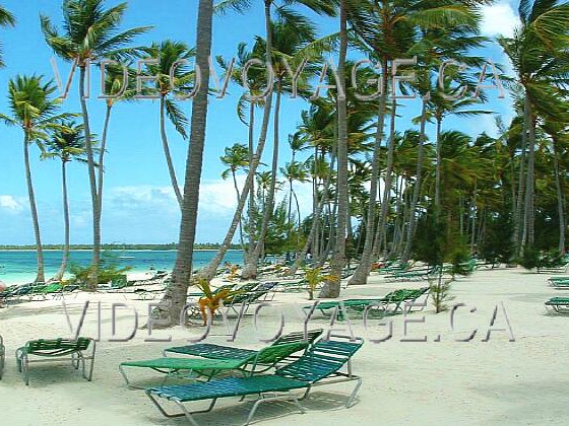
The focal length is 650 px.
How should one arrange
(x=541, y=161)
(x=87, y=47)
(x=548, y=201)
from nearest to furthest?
1. (x=87, y=47)
2. (x=541, y=161)
3. (x=548, y=201)

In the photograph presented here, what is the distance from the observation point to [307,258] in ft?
199

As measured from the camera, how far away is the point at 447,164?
44.6m

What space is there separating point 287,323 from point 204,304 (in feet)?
5.61

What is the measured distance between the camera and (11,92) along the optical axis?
2757 centimetres

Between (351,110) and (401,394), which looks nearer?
(401,394)

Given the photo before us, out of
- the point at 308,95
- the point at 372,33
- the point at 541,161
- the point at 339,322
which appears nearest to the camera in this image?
the point at 339,322

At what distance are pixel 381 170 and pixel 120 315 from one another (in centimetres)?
3768

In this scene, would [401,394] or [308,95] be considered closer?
[401,394]

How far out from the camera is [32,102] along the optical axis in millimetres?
28118

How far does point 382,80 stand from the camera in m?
21.3

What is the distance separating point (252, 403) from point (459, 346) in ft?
13.7

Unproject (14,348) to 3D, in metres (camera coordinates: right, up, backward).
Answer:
(-3.92, -1.97, -9.52)

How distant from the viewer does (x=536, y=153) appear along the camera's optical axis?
44249 millimetres

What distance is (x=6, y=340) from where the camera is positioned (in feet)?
34.3

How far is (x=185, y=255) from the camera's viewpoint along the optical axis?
37.7ft

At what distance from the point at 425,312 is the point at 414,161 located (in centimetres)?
3350

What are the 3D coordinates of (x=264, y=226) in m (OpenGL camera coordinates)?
(-0.82, -0.57, -27.08)

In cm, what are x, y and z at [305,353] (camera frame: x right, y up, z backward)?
(22, -145, -668)

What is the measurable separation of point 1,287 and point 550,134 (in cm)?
2963

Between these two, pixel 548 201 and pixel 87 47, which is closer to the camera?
pixel 87 47

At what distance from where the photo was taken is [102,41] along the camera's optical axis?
24331 mm

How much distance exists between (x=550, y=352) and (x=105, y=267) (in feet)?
62.6
